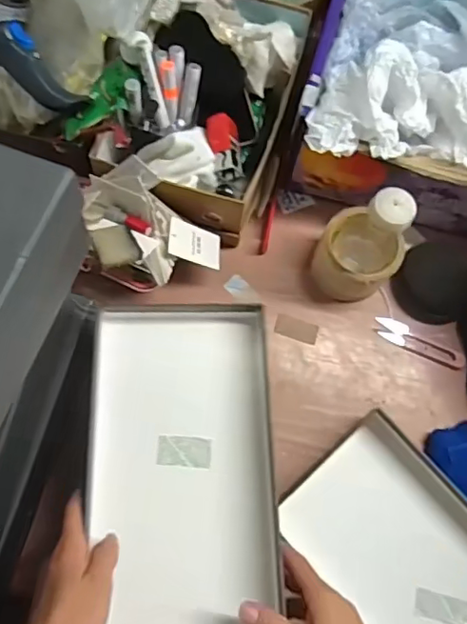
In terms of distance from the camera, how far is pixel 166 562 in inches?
20.10

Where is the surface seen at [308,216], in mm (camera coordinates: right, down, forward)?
(95, -122, 722)

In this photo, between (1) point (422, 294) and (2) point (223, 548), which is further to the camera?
(1) point (422, 294)

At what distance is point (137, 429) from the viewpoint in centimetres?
53.8

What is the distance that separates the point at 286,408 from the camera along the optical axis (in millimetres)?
652

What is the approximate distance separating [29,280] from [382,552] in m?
0.478

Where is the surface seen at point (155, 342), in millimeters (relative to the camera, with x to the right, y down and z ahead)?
(-77, 29, 560)

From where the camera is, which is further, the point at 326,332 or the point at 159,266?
the point at 326,332

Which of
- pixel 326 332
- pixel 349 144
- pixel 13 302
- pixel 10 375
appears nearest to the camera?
pixel 13 302

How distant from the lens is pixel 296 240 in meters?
0.709

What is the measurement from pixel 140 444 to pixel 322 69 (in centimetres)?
46.5

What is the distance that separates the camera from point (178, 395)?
21.87 inches

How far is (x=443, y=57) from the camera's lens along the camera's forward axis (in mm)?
615

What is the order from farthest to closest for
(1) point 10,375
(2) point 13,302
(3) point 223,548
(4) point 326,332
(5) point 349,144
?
(4) point 326,332 → (5) point 349,144 → (3) point 223,548 → (1) point 10,375 → (2) point 13,302

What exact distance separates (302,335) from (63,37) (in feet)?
1.445

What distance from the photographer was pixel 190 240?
62.3 cm

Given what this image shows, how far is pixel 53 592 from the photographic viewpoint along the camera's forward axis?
42.8 centimetres

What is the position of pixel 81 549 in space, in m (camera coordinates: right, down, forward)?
(-0.121, 0.186, 0.459)

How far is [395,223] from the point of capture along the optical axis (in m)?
0.534

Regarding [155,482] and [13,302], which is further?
[155,482]

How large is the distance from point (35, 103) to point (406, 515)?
1.960ft

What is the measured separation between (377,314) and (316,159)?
199 millimetres

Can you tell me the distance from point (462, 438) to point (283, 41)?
0.488 metres
